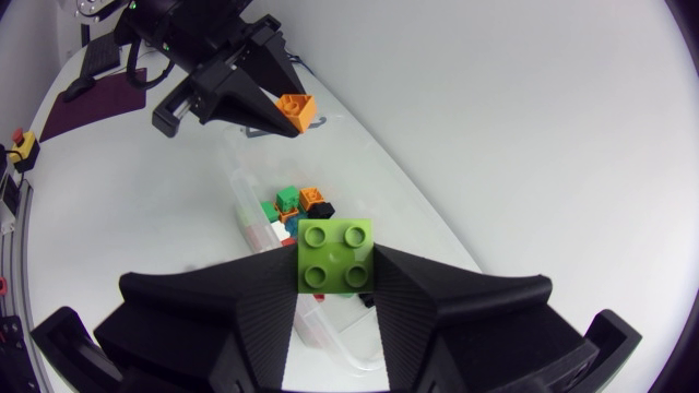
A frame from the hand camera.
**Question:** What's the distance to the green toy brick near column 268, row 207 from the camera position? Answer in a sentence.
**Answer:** The estimated depth of the green toy brick near column 268, row 207 from the camera is 0.372m.

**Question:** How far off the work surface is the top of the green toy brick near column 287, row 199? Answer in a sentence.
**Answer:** Measured up from the work surface, the highest point of the green toy brick near column 287, row 199 is at 0.059m.

